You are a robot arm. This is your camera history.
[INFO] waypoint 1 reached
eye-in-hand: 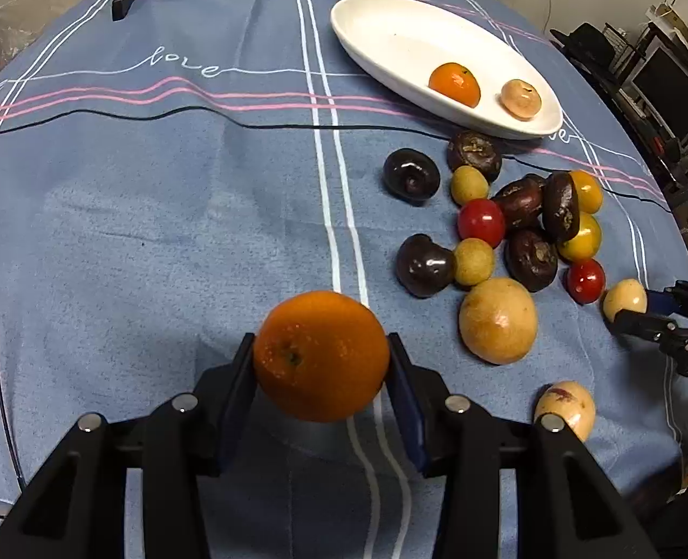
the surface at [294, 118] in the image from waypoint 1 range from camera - 20.9 centimetres
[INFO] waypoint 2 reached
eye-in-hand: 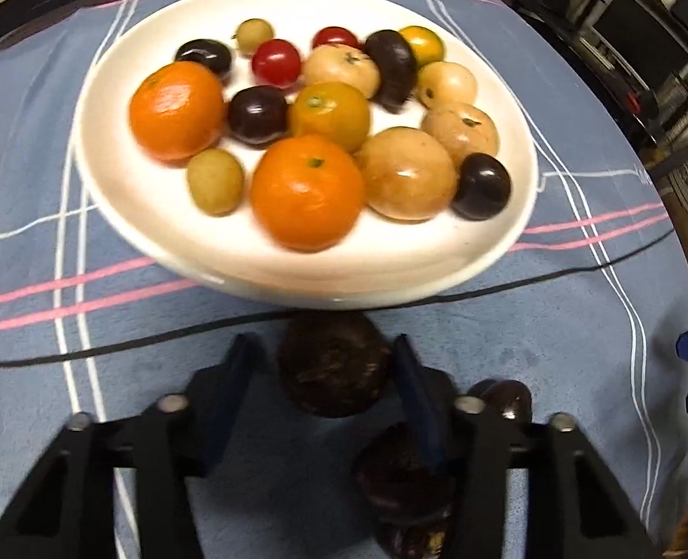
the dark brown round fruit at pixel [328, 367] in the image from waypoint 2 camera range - 11.1 centimetres
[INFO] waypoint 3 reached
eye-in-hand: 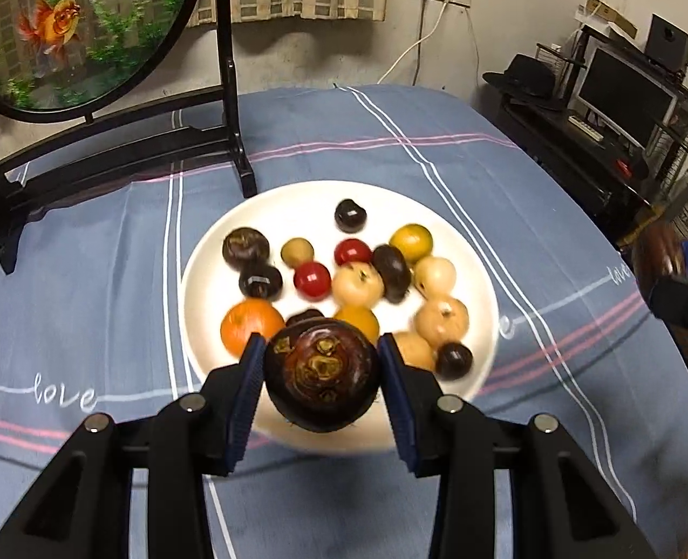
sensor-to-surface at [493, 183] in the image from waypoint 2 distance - 13.5 centimetres
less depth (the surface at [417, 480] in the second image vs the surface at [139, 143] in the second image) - the surface at [417, 480] in the second image
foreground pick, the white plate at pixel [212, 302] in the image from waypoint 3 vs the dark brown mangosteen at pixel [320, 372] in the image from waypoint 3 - the dark brown mangosteen
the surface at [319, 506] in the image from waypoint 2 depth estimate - 10.9 centimetres
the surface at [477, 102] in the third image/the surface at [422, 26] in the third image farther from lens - the surface at [477, 102] in the third image
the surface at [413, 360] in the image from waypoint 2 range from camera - 10.6 centimetres
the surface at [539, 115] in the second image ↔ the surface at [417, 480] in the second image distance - 27.4 centimetres
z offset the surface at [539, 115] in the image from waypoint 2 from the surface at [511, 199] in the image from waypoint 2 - 7.0 centimetres
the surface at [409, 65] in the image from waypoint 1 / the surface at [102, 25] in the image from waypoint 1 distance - 36.3 centimetres
